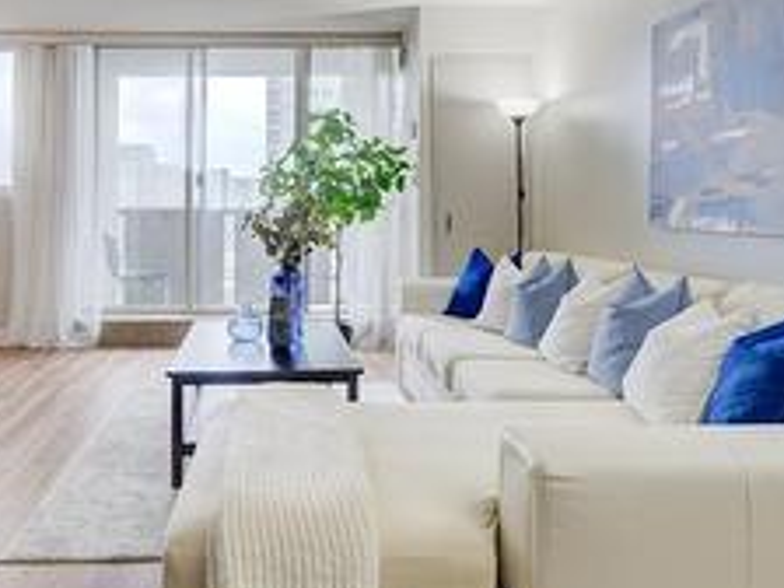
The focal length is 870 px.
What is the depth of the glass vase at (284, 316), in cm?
372.1
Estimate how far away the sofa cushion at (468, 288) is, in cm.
476.2
